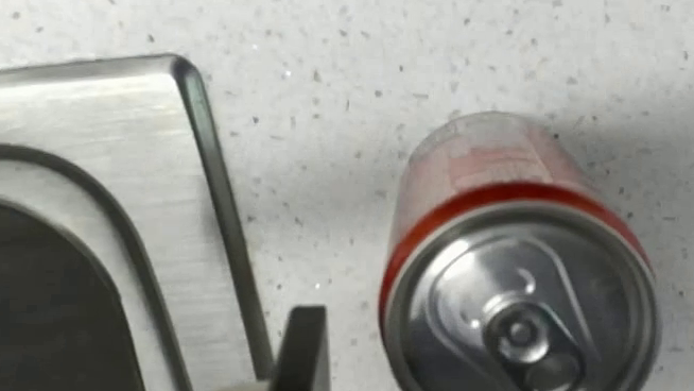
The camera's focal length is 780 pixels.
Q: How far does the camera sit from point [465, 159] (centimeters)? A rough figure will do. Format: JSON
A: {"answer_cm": 19}
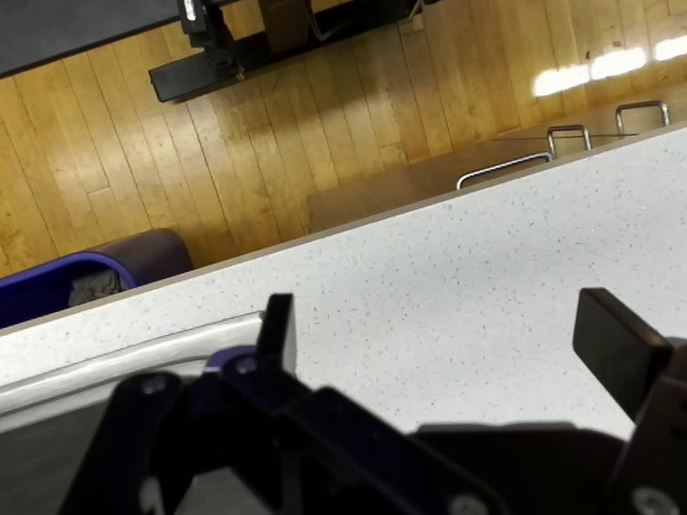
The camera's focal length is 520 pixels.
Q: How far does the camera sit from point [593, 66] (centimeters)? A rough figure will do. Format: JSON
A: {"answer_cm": 135}
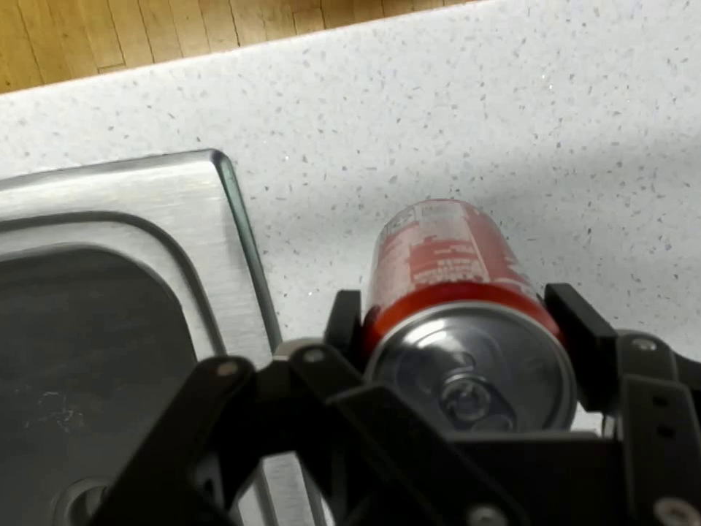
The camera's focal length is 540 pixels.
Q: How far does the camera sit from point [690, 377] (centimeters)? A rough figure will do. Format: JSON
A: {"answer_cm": 12}
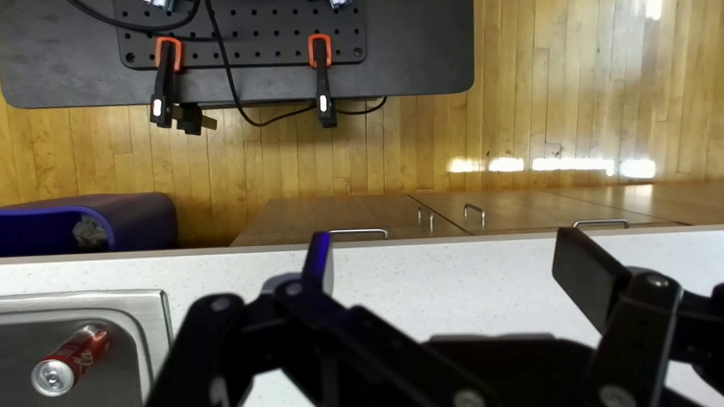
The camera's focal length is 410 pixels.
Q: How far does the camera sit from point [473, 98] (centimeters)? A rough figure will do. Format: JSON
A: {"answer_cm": 150}
